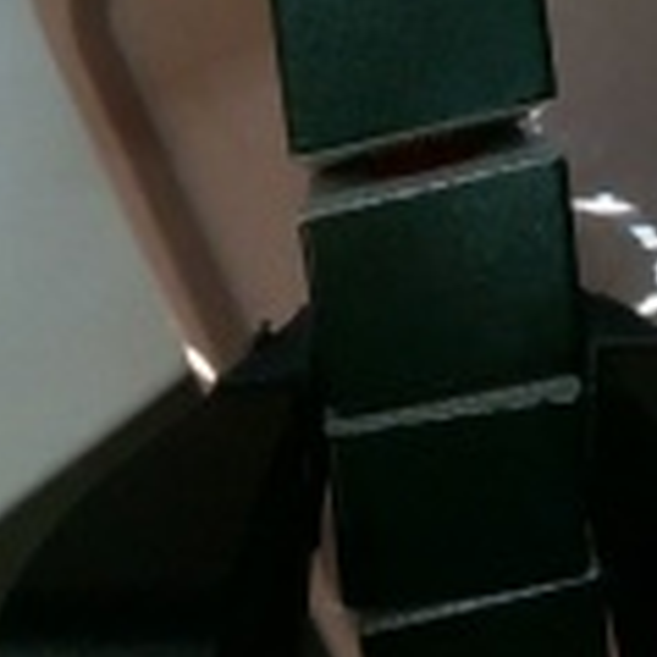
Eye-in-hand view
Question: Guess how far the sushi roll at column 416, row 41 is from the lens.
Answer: 10.2 cm

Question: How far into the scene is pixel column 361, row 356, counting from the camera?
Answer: 10.4 cm

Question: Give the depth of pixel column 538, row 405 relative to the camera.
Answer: 10.1 cm

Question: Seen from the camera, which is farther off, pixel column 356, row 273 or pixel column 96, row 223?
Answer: pixel column 96, row 223

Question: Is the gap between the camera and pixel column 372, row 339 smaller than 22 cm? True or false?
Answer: true

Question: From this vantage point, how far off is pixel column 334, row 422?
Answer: 10.5 cm

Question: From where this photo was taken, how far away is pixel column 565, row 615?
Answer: 10.5 cm

